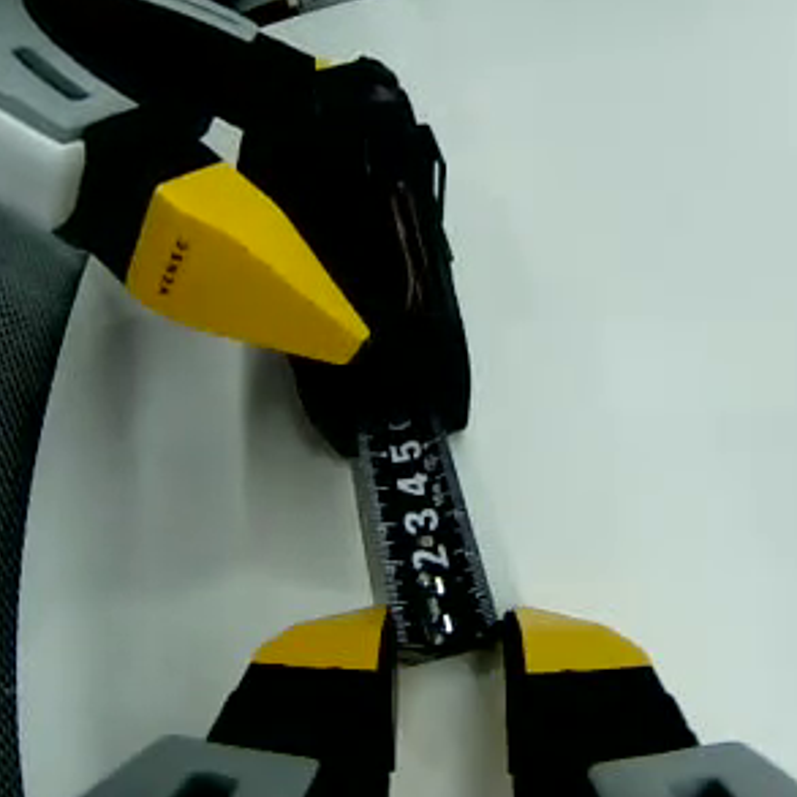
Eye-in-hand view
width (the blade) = 24 mm
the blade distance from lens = 124 mm
